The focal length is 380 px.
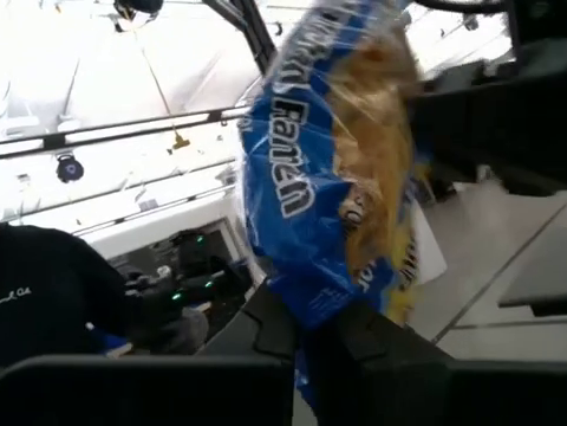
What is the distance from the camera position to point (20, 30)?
7.994ft

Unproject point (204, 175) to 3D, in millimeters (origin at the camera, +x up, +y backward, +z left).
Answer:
(437, -4479, 929)

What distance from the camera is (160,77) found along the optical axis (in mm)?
3382

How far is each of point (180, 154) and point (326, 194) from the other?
173.49 inches

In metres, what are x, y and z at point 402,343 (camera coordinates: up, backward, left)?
(-0.022, -0.064, -0.019)

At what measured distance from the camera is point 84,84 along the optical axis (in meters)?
3.02

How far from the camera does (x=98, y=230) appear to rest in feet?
12.16

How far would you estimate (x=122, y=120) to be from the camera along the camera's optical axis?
358.7cm

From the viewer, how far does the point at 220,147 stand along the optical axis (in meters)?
4.48

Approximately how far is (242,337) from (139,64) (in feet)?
11.65

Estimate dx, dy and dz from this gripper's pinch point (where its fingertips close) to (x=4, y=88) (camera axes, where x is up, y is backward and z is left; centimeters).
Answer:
(92.6, -256.0, 203.9)

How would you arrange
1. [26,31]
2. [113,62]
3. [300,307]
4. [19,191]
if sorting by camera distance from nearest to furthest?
1. [300,307]
2. [26,31]
3. [113,62]
4. [19,191]

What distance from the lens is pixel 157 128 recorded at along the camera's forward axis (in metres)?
3.88

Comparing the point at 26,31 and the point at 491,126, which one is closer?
the point at 491,126

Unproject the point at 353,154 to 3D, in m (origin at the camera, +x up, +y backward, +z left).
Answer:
(0.014, -0.094, -0.017)

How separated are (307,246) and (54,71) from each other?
133.57 inches

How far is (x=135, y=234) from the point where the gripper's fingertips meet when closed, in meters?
4.06

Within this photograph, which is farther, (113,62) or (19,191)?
(19,191)

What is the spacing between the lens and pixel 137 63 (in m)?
3.14

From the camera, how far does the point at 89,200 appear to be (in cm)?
375.4

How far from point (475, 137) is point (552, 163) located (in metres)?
0.04

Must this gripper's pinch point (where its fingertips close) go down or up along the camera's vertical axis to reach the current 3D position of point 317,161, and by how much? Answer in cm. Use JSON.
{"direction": "up", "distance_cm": 3.1}

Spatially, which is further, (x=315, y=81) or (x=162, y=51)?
(x=162, y=51)

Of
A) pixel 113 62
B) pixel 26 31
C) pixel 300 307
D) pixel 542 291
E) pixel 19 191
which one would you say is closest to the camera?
pixel 300 307

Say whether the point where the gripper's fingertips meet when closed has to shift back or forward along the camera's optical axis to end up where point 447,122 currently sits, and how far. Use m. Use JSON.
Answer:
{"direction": "forward", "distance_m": 0.036}

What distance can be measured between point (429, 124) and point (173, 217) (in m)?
4.19

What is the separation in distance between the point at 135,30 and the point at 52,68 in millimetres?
680
